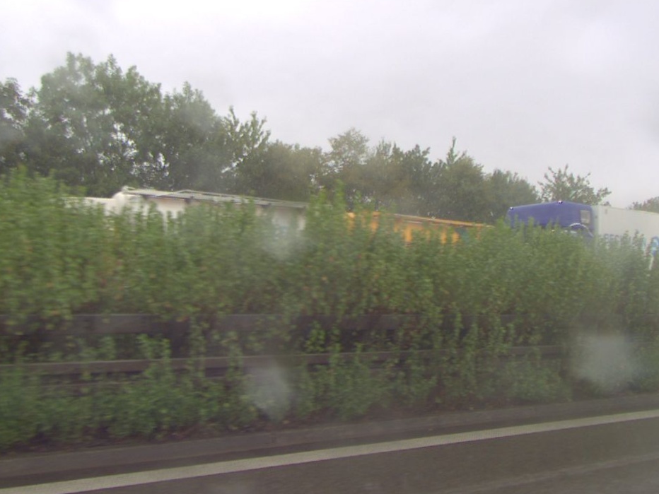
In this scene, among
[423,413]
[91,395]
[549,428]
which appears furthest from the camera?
[549,428]

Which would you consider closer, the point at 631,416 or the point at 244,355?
the point at 244,355

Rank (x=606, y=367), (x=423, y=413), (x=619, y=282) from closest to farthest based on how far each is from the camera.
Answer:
(x=423, y=413), (x=606, y=367), (x=619, y=282)

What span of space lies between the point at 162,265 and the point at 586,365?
6.22 m

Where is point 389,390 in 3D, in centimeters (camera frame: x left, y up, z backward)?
(-70, -166, -846)

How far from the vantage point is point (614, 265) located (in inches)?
469

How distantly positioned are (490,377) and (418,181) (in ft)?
103

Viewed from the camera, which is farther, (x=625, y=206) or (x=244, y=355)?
(x=625, y=206)

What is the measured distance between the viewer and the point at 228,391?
22.6 feet

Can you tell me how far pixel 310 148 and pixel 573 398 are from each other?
2946 centimetres

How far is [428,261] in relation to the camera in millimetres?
9142

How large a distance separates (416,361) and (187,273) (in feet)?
10.4

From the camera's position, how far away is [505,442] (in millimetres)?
9161

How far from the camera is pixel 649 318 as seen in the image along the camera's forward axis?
1184 centimetres

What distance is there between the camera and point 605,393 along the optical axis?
10175 mm

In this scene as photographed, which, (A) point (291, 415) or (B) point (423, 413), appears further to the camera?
(B) point (423, 413)

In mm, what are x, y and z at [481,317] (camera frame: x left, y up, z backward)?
(-1943, -893, -9314)

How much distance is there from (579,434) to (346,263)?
177 inches

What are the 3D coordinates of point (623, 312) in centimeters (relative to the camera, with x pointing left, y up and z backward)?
(-467, -102, -1184)

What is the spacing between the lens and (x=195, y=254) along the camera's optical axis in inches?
280

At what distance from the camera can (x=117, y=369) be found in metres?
6.37

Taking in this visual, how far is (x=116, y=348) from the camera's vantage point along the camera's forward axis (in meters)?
6.88

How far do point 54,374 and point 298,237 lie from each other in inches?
143
